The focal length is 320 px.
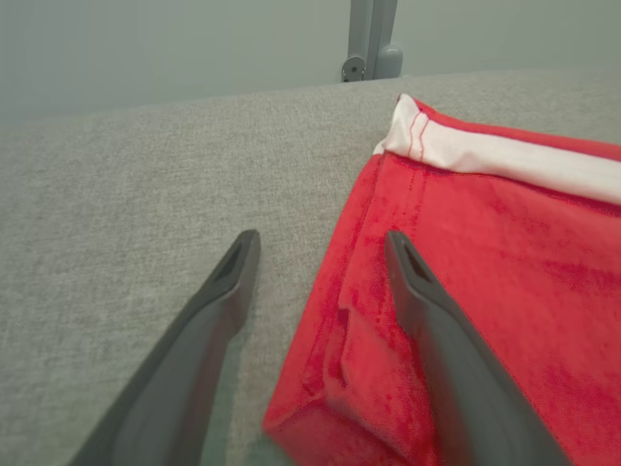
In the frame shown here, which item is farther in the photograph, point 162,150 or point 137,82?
point 137,82

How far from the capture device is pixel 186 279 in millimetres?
111

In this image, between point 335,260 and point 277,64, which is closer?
point 335,260

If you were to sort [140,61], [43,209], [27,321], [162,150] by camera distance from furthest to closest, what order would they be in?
[140,61]
[162,150]
[43,209]
[27,321]

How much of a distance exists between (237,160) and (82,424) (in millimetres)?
114

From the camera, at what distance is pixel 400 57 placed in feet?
1.546

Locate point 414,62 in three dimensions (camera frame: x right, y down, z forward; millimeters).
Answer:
(165, -270, 484)

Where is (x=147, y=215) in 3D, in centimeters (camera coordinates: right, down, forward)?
(-6.7, -0.7, 13.0)

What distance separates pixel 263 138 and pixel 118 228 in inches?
3.16

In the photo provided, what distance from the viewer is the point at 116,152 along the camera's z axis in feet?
0.523

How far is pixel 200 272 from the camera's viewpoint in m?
0.112

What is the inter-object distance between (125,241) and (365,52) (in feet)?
1.477

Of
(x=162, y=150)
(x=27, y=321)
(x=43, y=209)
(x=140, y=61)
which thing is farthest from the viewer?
(x=140, y=61)

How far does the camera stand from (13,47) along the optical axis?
0.372 metres

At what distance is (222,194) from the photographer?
0.137 meters

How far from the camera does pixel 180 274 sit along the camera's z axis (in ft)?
0.368

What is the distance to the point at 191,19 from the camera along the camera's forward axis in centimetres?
38.0

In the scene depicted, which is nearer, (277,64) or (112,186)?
(112,186)

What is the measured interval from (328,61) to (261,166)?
376 mm

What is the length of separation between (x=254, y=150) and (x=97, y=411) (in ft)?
0.390

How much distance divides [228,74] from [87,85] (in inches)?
7.69

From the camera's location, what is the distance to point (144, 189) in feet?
0.461

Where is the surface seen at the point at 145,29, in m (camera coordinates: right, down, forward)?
(-0.207, -0.256, 0.381)
